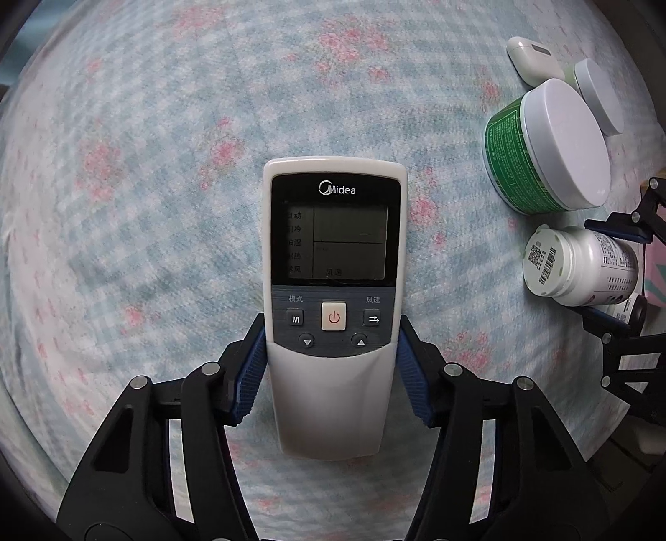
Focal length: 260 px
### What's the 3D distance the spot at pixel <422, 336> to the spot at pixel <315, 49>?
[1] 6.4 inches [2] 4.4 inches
1

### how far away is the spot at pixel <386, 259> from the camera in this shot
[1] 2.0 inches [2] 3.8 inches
2

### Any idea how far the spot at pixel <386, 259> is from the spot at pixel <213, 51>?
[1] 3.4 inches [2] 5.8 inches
2

